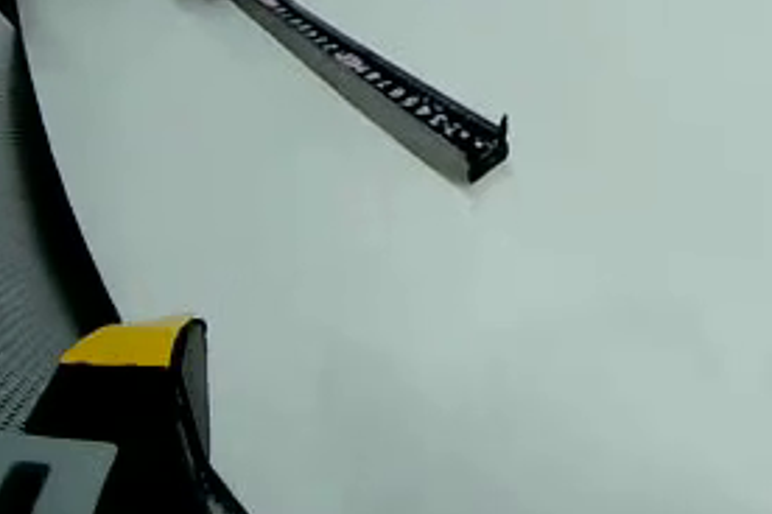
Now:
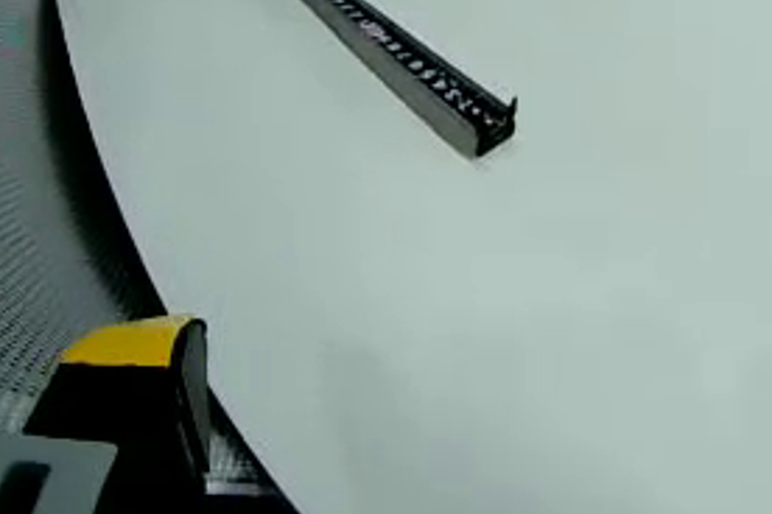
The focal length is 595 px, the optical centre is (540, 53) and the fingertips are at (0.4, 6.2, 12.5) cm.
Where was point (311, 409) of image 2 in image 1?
[310, 441]
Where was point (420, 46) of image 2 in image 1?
[401, 72]
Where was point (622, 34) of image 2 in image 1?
[611, 43]
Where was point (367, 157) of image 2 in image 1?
[353, 191]
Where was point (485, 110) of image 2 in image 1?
[474, 133]
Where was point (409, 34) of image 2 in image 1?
[388, 62]
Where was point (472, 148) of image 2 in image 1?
[463, 174]
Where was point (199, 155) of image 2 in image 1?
[175, 202]
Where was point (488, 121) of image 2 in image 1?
[478, 144]
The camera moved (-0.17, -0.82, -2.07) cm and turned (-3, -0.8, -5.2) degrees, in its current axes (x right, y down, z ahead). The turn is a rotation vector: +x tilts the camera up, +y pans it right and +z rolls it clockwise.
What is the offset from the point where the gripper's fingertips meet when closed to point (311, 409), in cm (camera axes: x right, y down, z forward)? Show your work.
In image 1: (310, 441)
Lens distortion: too large to triangulate
Depth ≈ 17.6 cm
Right of the camera ≈ -8.3 cm
Down from the camera ≈ 13.0 cm
From the fingertips = (right, down, depth) - fingertips = (-8.3, 13.0, 17.6) - (0.4, 6.2, 12.5) = (-8.7, 6.8, 5.1) cm
Between the fingers? no
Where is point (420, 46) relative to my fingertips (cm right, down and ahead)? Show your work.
In image 1: (401, 72)
Lens distortion: small
With the camera's turn undone = (401, 72) rotated by (3, 0.8, 5.2) degrees = (410, 29)
Parallax in y = 29 - 46 = -17 px
Pixels from centre = 29 - 53 = -24 px
Depth = (focal length · move down - pixels from centre · move ahead) / parallax = (595 · (-0.82) - (-24) · (-2.07)) / (-17) = (-487.9 - 49.68) / (-17) = -537.58 / (-17) = 31.6 cm
Right of the camera = (x - centre x) · depth / focal length = (420 - 540) · 31.6 / 595 = -6.4 cm
Down from the camera = (y - centre y) · depth / focal length = (46 - 53) · 31.6 / 595 = -0.4 cm
From the fingertips = (right, down, depth) - fingertips = (-6.4, -0.4, 31.6) - (0.4, 6.2, 12.5) = (-6.8, -6.6, 19.1) cm
Between the fingers? no
